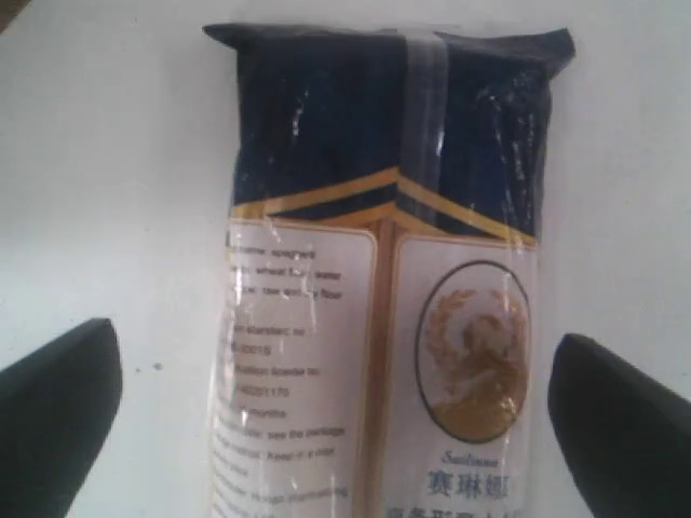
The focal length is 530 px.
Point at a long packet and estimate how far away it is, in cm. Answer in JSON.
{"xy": [373, 380], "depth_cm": 12.5}
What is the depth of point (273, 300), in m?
0.124
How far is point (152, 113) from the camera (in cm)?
16.4
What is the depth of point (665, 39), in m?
0.161
